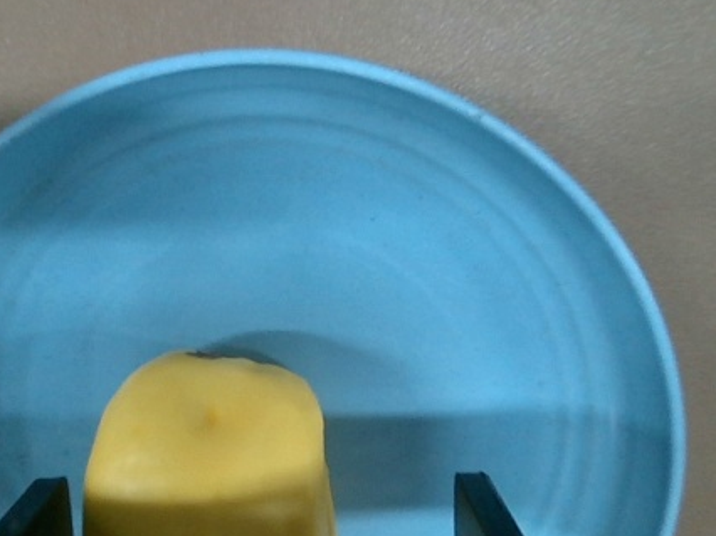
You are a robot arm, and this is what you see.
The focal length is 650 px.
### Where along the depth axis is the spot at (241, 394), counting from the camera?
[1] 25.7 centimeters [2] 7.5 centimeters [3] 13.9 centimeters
[3]

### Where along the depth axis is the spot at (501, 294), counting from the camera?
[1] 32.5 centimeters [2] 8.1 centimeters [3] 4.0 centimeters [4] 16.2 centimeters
[4]

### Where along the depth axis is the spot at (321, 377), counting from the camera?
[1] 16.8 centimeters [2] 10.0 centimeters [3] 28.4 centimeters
[1]

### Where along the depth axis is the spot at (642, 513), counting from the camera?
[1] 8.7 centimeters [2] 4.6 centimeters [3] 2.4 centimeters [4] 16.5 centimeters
[4]

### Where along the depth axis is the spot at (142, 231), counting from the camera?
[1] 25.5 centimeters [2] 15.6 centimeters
[2]

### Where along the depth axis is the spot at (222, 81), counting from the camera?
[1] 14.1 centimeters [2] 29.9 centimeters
[1]

